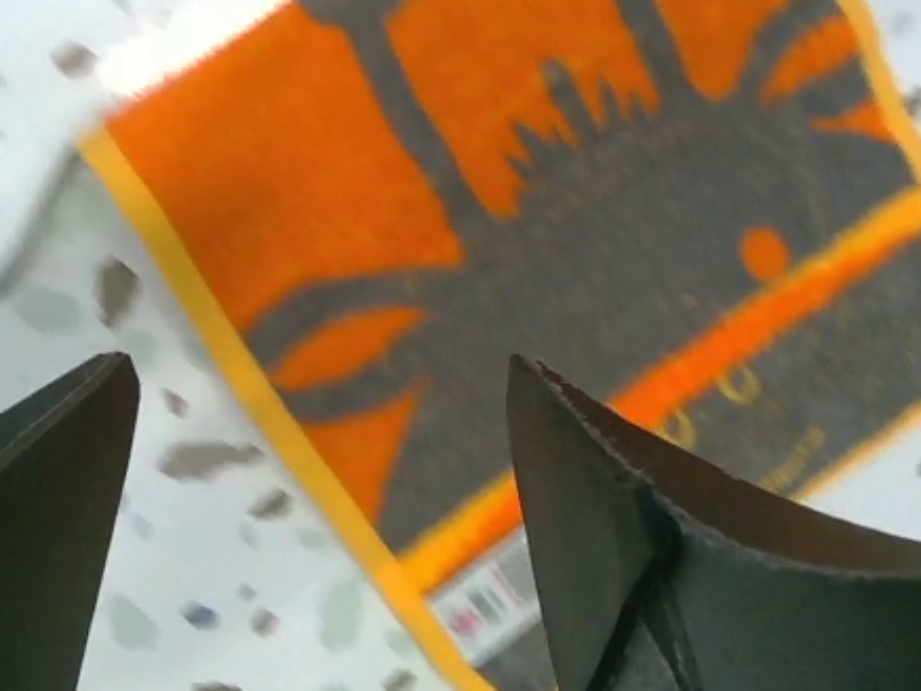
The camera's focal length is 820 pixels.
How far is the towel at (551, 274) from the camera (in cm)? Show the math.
Real span: about 25.5 cm
Edges: (280, 449), (884, 61)
Span in pixels = sqrt((884 - 280)^2 + (449 - 61)^2) = 718 px
Depth = focal length * real span / span in pixels = 820 * 25.5 / 718 = 29.1 cm
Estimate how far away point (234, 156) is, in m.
0.245
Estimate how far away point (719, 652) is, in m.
0.062
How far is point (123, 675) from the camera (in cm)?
25.7
